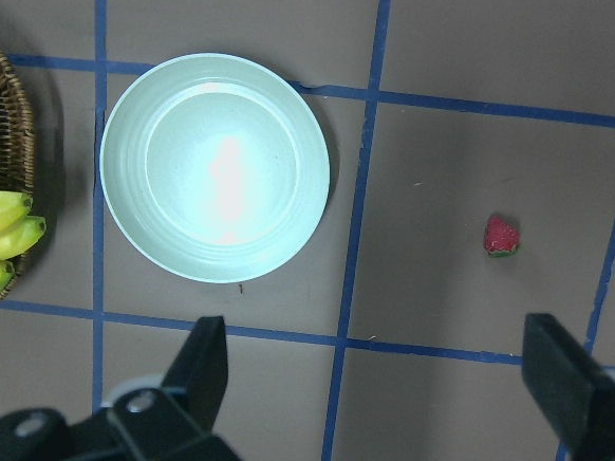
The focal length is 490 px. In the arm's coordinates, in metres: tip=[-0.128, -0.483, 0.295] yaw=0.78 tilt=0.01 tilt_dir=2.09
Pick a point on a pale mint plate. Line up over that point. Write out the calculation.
Pale mint plate: at (216, 164)
Going straight down, the gripper lands at: (357, 185)
Error right in the picture ≈ -0.127 m
Error up in the picture ≈ 0.021 m
Picture right, in the arm's axes = (cos(yaw), sin(yaw)) = (cos(0.78), sin(0.78)) = (0.711, 0.703)
Picture up, in the arm's axes = (-sin(yaw), cos(yaw)) = (-0.703, 0.711)
Move = error right × picture right + error up × picture up = -0.127 × (0.711, 0.703) + 0.021 × (-0.703, 0.711) = (-0.105, -0.074) m
Goal = tip + move = (-0.128, -0.483) + (-0.105, -0.074) = (-0.233, -0.557) m
Length of the move = √((-0.105)² + (-0.074)²) = 0.128 m
Lined up before the move (within 0.02 m)? 0.128 ≥ 0.02, so no
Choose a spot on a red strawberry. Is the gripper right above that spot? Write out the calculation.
Red strawberry: at (502, 238)
Going straight down, the gripper lands at: (357, 185)
Error right in the picture ≈ 0.125 m
Error up in the picture ≈ -0.045 m
Picture right, in the arm's axes = (cos(yaw), sin(yaw)) = (cos(0.78), sin(0.78)) = (0.711, 0.703)
Picture up, in the arm's axes = (-sin(yaw), cos(yaw)) = (-0.703, 0.711)
Move = error right × picture right + error up × picture up = 0.125 × (0.711, 0.703) + (-0.045) × (-0.703, 0.711) = (0.121, 0.056) m
Goal = tip + move = (-0.128, -0.483) + (0.121, 0.056) = (-0.007, -0.427) m
Length of the move = √(0.121² + 0.056²) = 0.133 m
Lined up (within 0.02 m)? 0.133 ≥ 0.02, so no
